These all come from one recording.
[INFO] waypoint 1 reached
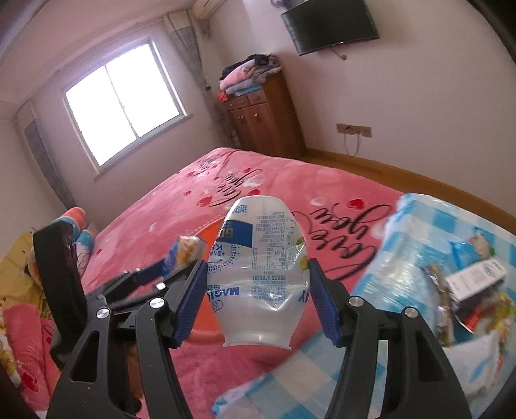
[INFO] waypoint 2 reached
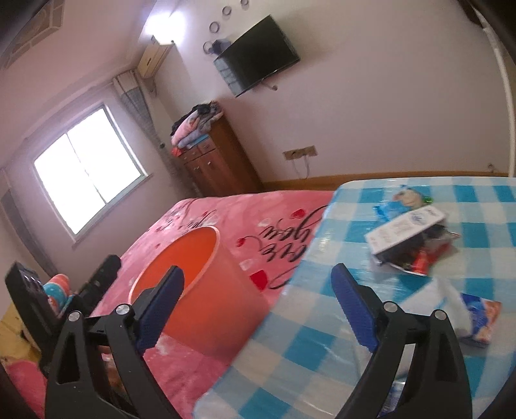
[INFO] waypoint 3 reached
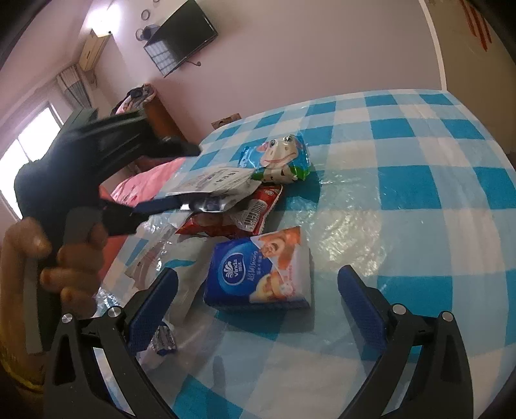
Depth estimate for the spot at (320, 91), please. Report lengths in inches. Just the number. 44.3
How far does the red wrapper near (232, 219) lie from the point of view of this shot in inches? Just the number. 7.0
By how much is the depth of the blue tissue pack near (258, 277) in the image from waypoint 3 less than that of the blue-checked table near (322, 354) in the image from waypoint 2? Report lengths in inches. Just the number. 3.0
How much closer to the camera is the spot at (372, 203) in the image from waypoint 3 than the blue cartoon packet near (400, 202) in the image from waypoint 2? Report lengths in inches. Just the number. 5.5
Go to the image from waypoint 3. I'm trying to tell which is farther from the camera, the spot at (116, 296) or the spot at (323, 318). spot at (116, 296)
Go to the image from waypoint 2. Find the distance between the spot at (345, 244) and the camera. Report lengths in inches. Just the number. 13.0
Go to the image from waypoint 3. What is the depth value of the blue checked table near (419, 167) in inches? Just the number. 5.6
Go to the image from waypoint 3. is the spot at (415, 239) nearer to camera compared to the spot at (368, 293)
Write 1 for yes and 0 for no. 0
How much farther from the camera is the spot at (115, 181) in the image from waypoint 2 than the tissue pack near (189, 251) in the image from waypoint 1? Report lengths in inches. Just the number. 78.6
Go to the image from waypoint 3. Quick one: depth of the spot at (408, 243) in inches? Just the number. 4.3
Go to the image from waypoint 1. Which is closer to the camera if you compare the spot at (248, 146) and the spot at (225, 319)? spot at (225, 319)
